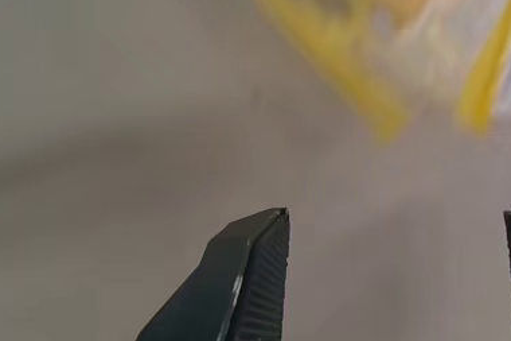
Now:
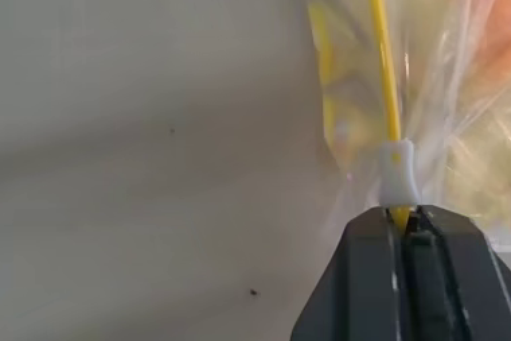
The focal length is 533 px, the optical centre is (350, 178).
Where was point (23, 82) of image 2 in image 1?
out of view
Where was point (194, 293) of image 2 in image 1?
[203, 124]
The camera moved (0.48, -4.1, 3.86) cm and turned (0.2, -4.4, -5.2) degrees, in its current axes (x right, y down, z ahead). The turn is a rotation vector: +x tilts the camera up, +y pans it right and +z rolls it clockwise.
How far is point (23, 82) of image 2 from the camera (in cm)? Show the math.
In image 1: out of view, so can't triangulate
Depth ≈ 11.0 cm
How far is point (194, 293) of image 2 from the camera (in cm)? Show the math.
In image 1: (203, 124)
Lens distortion: small
With the camera's turn undone = (203, 124) rotated by (-0.2, 4.4, 5.2) degrees = (251, 116)
Parallax in y = 116 - 293 = -177 px
Pixels from centre = 116 - 178 = -62 px
Depth = (focal length × move down - pixels from centre × move ahead) / parallax = (533 × (-4.1) - (-62) × 3.86) / (-177) = (-2185.3 - (-239.32)) / (-177) = -1945.98 / (-177) = 11.0 cm
